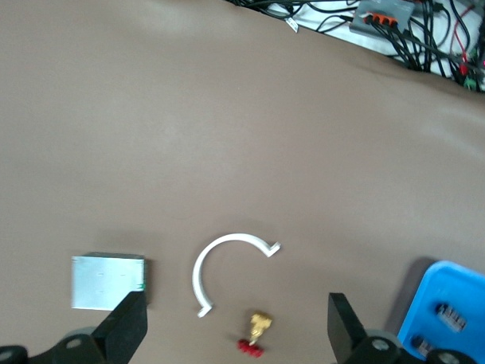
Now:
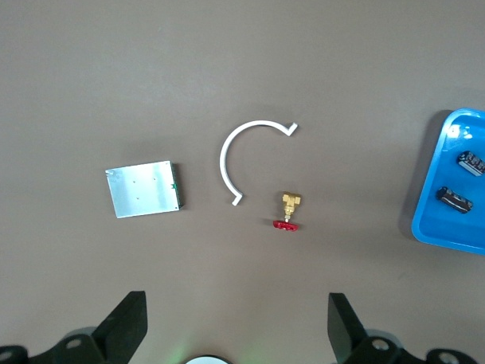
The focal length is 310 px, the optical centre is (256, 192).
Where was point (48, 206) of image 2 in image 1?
[4, 279]
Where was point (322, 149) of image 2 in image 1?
[301, 273]
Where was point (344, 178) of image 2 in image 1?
[319, 307]
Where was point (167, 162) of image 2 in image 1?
[140, 261]
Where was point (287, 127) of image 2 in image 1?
[270, 247]
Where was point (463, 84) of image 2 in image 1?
[447, 235]
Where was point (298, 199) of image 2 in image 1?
[268, 321]
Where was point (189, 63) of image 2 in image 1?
[184, 165]
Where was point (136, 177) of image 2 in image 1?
[104, 270]
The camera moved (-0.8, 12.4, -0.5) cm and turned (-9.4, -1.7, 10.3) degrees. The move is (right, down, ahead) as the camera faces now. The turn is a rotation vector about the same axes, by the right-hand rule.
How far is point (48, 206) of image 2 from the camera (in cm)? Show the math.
In image 1: (4, 279)
Lens distortion: small
Without the rotation = (4, 279) rotated by (9.4, 1.7, -10.3) degrees = (43, 265)
Shift in y = 265 − 206 = 59 px
Pixels from centre = 265 − 192 = 73 px
Depth = (focal length × move down − pixels from centre × move ahead) / shift = (310 × 12.4 − 73 × (-0.5)) / 59 = (3844 − (-36.5)) / 59 = 3880.5 / 59 = 65.8 cm
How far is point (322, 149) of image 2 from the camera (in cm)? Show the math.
In image 1: (301, 273)
Lens distortion: small
Without the rotation = (301, 273) rotated by (9.4, 1.7, -10.3) degrees = (318, 211)
Shift in y = 211 − 149 = 62 px
Pixels from centre = 211 − 192 = 19 px
Depth = (focal length × move down − pixels from centre × move ahead) / shift = (310 × 12.4 − 19 × (-0.5)) / 62 = (3844 − (-9.5)) / 62 = 3853.5 / 62 = 62.2 cm
